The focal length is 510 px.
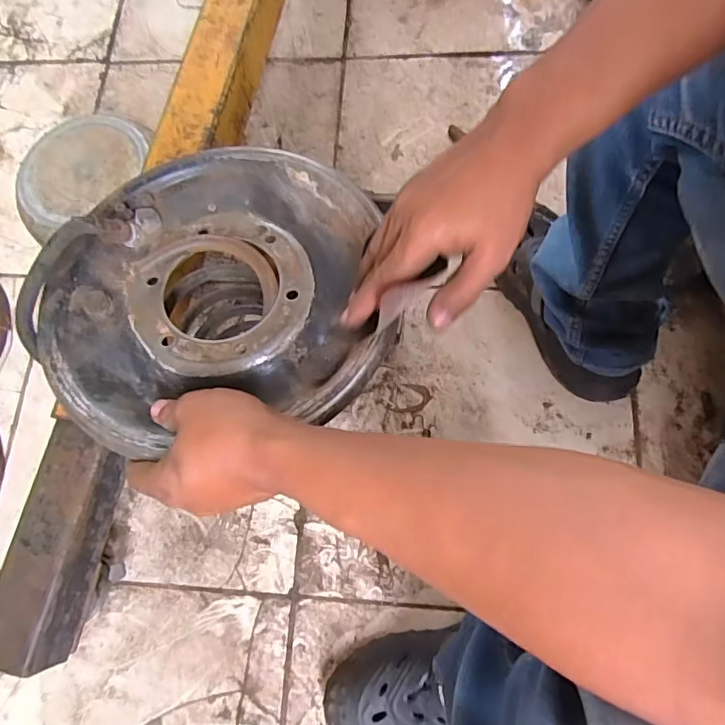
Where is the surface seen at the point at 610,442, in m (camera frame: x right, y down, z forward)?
(0.304, 0.098, 0.622)

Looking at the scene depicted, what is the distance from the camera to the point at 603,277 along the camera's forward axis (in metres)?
0.485

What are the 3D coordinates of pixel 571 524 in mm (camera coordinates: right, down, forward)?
(78, 61, 189)

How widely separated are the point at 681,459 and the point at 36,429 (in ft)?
2.671

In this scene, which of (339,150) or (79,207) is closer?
(79,207)

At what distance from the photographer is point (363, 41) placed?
32.62 inches

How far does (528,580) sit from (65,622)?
485mm

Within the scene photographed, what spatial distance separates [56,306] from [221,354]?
0.439ft

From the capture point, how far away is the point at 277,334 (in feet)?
1.220

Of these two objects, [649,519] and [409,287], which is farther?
[409,287]

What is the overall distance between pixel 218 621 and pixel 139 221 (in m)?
0.455

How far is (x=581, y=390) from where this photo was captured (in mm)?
609

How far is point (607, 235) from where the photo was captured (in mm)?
471

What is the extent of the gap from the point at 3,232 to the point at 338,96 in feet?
1.794

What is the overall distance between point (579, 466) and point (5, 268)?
825 millimetres

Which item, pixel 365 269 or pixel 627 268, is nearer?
pixel 365 269

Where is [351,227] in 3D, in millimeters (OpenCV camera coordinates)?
(-9, -108, 407)

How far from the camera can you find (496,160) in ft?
0.956

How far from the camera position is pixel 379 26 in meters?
0.835

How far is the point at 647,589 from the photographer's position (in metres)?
0.168

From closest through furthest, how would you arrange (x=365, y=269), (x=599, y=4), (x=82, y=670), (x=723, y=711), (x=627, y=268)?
(x=723, y=711), (x=599, y=4), (x=365, y=269), (x=627, y=268), (x=82, y=670)

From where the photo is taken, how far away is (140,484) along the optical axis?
0.325 metres

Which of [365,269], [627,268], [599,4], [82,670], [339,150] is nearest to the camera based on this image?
[599,4]
